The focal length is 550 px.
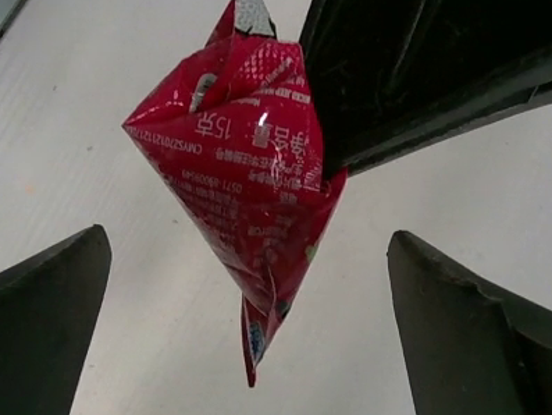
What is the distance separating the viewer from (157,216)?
327 mm

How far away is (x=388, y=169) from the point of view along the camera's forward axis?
1.250 feet

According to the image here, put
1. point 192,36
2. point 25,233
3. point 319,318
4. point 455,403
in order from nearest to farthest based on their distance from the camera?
point 455,403 → point 25,233 → point 192,36 → point 319,318

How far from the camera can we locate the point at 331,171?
125mm

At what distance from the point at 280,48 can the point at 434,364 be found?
7.3 centimetres

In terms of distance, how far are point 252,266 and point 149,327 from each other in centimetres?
22.7

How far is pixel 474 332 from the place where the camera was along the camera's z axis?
0.305 feet

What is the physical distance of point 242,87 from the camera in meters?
0.113

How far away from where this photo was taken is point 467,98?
112mm

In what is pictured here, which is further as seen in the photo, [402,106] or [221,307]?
[221,307]

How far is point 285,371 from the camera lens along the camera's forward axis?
0.361 m

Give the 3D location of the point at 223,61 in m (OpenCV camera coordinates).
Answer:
(-0.011, -0.031, 0.115)

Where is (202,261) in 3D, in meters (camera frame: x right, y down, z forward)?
(-0.045, 0.033, 0.337)

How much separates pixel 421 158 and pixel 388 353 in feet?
0.459

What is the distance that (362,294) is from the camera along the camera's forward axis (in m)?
0.379

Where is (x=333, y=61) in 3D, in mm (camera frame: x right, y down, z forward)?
(13, -34, 124)

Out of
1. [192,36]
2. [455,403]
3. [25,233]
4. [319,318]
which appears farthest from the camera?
[319,318]

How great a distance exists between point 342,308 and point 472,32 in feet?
0.922

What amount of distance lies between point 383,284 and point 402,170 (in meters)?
0.081

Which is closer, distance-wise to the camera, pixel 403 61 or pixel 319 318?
pixel 403 61

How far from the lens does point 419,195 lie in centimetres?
39.1

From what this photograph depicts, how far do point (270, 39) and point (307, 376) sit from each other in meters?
0.294
